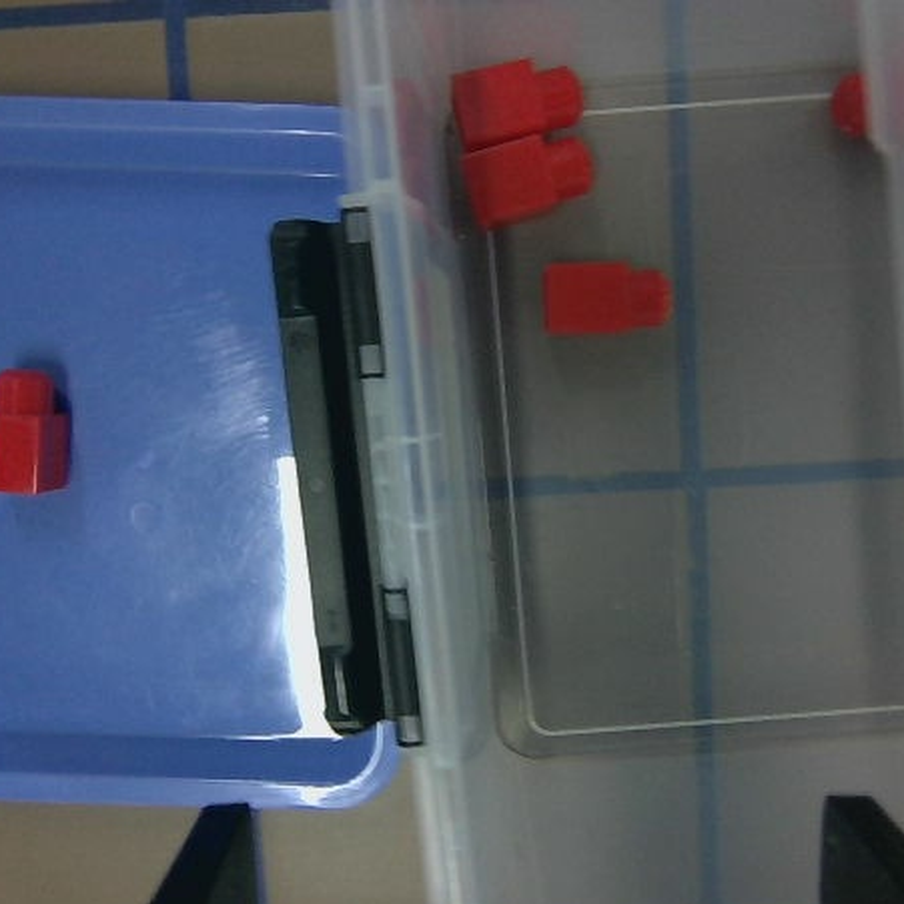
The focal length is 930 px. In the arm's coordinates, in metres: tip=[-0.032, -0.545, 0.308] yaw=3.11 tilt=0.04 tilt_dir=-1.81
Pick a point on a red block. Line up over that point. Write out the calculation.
Red block: at (21, 435)
Spot straight below the gripper: (486, 558)
Error right in the picture ≈ -0.214 m
Error up in the picture ≈ 0.063 m
Picture right, in the arm's axes = (cos(yaw), sin(yaw)) = (cos(3.11), sin(3.11)) = (-1.000, 0.032)
Picture up, in the arm's axes = (-sin(yaw), cos(yaw)) = (-0.032, -1.000)
Move = error right × picture right + error up × picture up = -0.214 × (-1.000, 0.032) + 0.063 × (-0.032, -1.000) = (0.212, -0.070) m
Target = tip + move = (-0.032, -0.545) + (0.212, -0.070) = (0.180, -0.615) m
Distance to move = √(0.212² + (-0.070)²) = 0.223 m
Lined up before the move (within 0.02 m)? 0.223 ≥ 0.02, so no
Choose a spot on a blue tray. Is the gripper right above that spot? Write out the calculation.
Blue tray: at (101, 640)
Spot straight below the gripper: (486, 558)
Error right in the picture ≈ -0.197 m
Error up in the picture ≈ -0.042 m
Picture right, in the arm's axes = (cos(yaw), sin(yaw)) = (cos(3.11), sin(3.11)) = (-1.000, 0.032)
Picture up, in the arm's axes = (-sin(yaw), cos(yaw)) = (-0.032, -1.000)
Move = error right × picture right + error up × picture up = -0.197 × (-1.000, 0.032) + (-0.042) × (-0.032, -1.000) = (0.198, 0.036) m
Target = tip + move = (-0.032, -0.545) + (0.198, 0.036) = (0.166, -0.509) m
Distance to move = √(0.198² + 0.036²) = 0.201 m
Lined up (within 0.02 m)? 0.201 ≥ 0.02, so no
